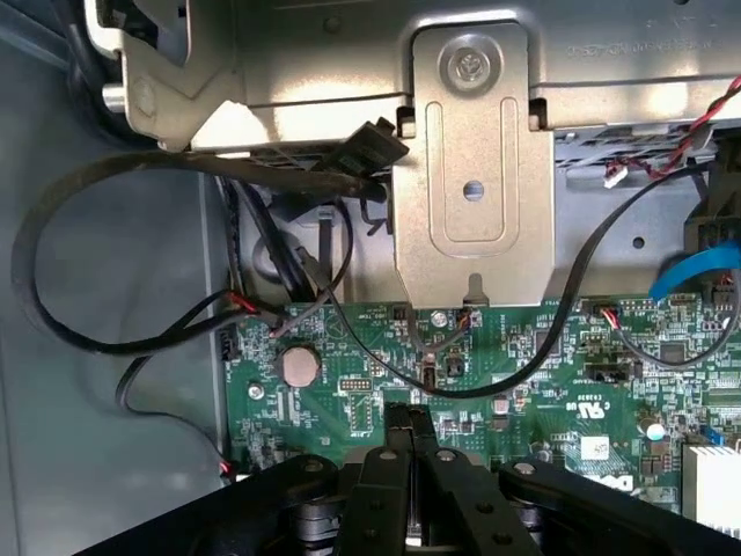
9.8 centimeters of clearance, enough for the metal bracket seen at (469, 174)? Return JSON.
Answer: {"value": true}
Need to know how long the metal bracket seen at (469, 174) is before moving on. (Unit: cm) A rough figure will do. Return JSON.
Answer: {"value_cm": 7}
In terms of depth, which comes first from the camera: the metal bracket seen at (469, 174) or the coin battery seen at (299, 366)? Return JSON.
Answer: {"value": "metal bracket"}
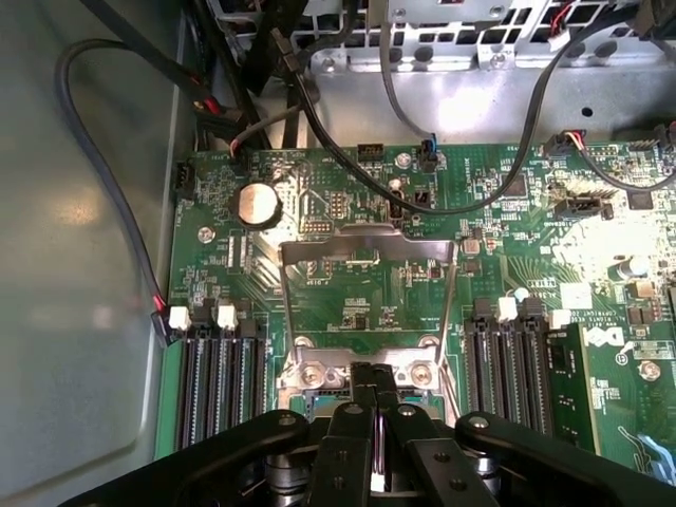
4 centimeters of clearance, enough for the coin battery seen at (258, 203)? Return JSON.
Answer: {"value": true}
